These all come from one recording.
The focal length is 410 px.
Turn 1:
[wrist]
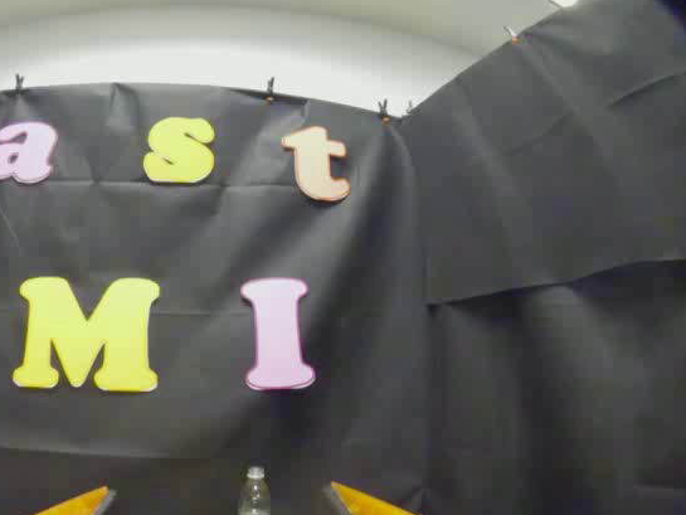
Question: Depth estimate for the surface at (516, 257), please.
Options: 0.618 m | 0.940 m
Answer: 0.940 m

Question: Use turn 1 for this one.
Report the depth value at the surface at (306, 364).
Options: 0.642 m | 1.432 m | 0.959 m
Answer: 0.959 m

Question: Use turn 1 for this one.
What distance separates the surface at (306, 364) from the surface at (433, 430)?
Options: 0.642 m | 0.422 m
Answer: 0.422 m

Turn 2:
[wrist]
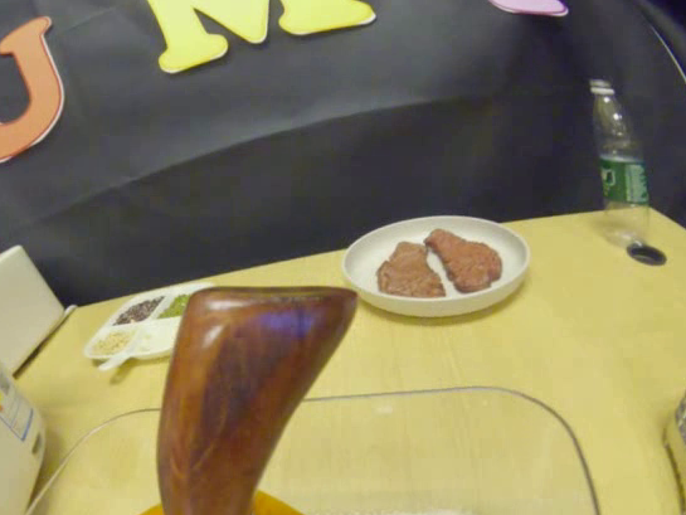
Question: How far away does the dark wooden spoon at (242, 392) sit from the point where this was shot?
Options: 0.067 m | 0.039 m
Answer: 0.067 m

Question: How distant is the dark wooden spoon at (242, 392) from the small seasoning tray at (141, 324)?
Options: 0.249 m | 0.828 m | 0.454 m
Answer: 0.454 m

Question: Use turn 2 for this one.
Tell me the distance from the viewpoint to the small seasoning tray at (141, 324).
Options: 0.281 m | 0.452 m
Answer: 0.452 m

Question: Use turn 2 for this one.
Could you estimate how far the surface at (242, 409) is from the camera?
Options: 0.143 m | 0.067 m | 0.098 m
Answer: 0.067 m

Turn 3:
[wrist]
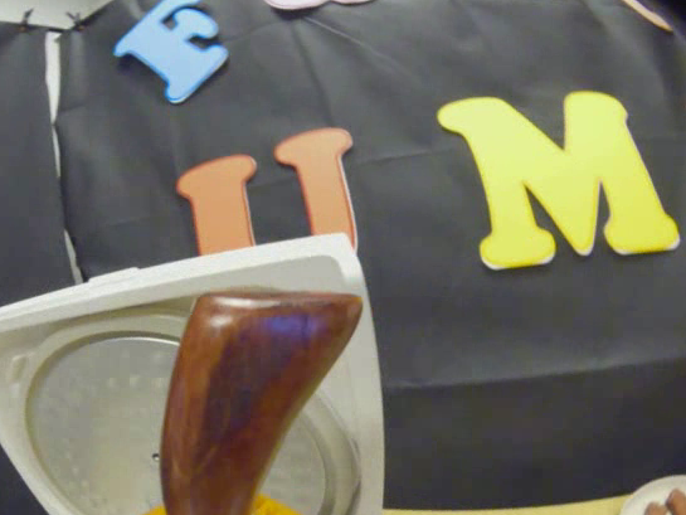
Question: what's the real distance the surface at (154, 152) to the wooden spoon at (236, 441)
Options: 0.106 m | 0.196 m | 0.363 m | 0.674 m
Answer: 0.674 m

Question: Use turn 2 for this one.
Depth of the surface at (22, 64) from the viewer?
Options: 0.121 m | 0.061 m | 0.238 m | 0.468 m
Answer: 0.468 m

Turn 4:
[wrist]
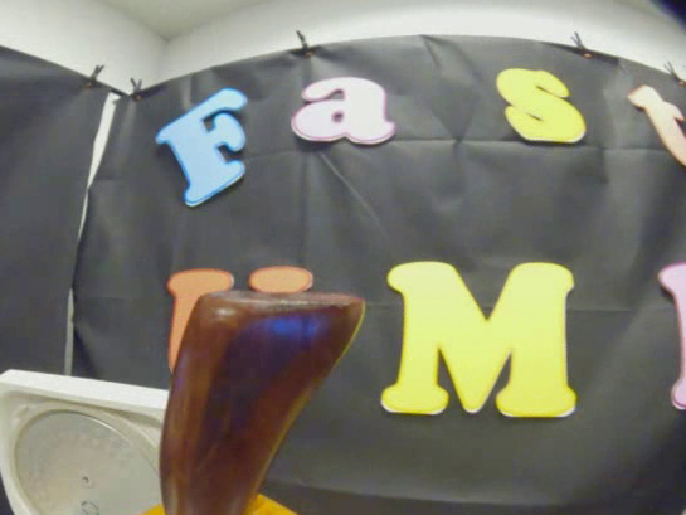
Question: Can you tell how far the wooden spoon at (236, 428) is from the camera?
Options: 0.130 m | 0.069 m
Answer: 0.069 m

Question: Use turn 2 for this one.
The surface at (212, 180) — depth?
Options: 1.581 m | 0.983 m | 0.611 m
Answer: 0.611 m

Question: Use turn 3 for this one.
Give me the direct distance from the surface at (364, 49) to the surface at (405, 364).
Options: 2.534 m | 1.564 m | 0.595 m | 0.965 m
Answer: 0.595 m

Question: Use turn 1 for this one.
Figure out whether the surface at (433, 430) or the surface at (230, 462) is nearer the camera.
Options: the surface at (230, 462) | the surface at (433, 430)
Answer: the surface at (230, 462)

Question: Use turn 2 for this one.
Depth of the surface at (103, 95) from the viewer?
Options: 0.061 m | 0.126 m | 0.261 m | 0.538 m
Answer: 0.538 m

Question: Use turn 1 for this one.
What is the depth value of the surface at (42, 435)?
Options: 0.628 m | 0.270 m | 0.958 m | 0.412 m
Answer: 0.628 m

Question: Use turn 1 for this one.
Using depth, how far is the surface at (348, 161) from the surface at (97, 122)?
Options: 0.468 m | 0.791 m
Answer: 0.791 m

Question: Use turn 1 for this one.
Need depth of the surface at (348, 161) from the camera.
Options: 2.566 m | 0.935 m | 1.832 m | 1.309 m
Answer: 1.309 m

